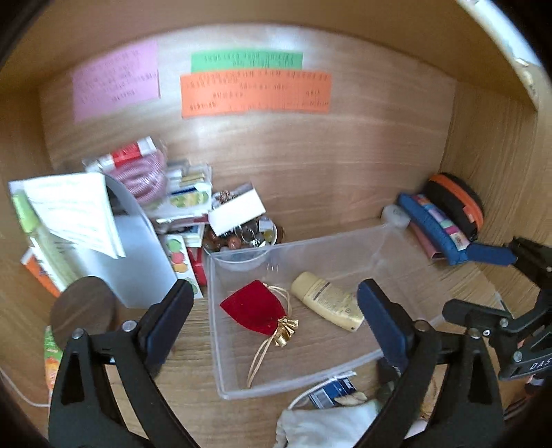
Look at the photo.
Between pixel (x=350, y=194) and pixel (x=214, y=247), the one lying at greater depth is pixel (x=350, y=194).
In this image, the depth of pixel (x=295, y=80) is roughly 24.1cm.
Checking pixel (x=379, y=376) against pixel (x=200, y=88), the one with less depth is pixel (x=379, y=376).
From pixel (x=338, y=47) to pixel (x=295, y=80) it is 8.8cm.
